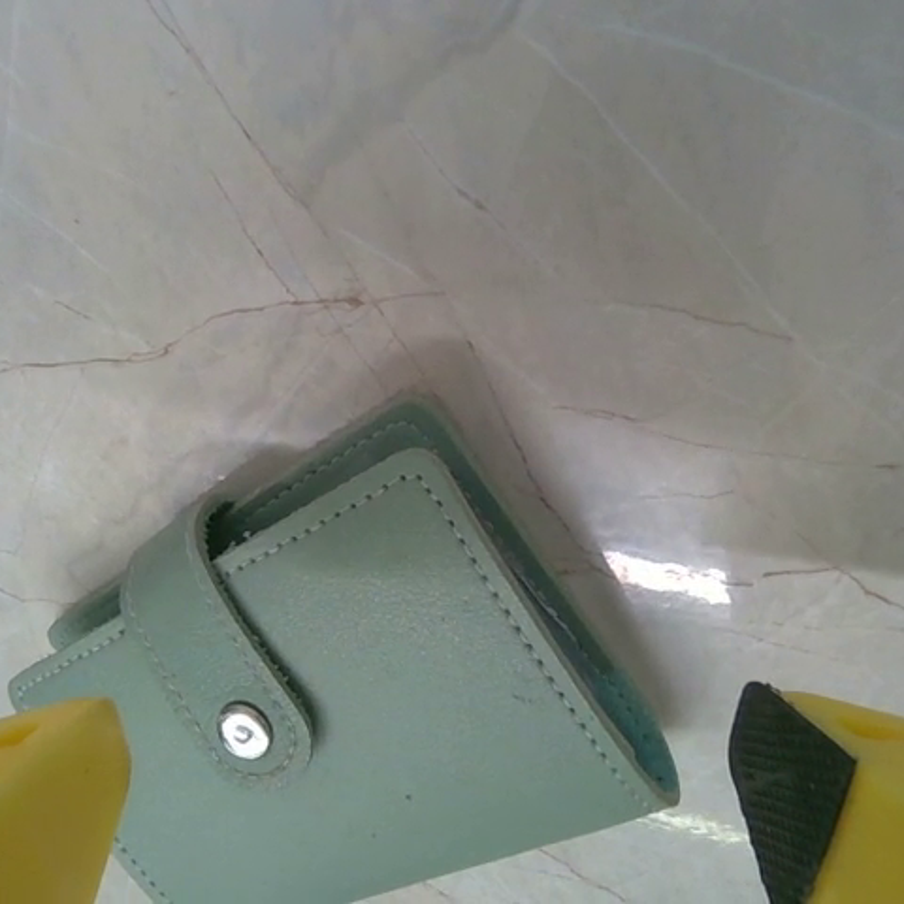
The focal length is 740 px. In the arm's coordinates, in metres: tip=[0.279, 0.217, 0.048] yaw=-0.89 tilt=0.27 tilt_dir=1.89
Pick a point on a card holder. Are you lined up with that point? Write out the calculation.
Card holder: at (392, 695)
Where the gripper would land: (461, 651)
Gap right in the picture ~ -0.010 m
Gap up in the picture ~ -0.010 m
Picture right, in the arm's axes = (cos(yaw), sin(yaw)) = (cos(-0.89), sin(-0.89)) = (0.629, -0.777)
Picture up, in the arm's axes = (-sin(yaw), cos(yaw)) = (0.777, 0.629)
Move = gap right * picture right + gap up * picture up = -0.010 * (0.629, -0.777) + (-0.010) * (0.777, 0.629) = (-0.014, 0.001) m
New position = tip + move = (0.279, 0.217) + (-0.014, 0.001) = (0.265, 0.218) m
Distance to move = sqrt((-0.014)**2 + 0.001**2) = 0.014 m
Lined up (within 0.02 m)? 0.014 < 0.02, so yes
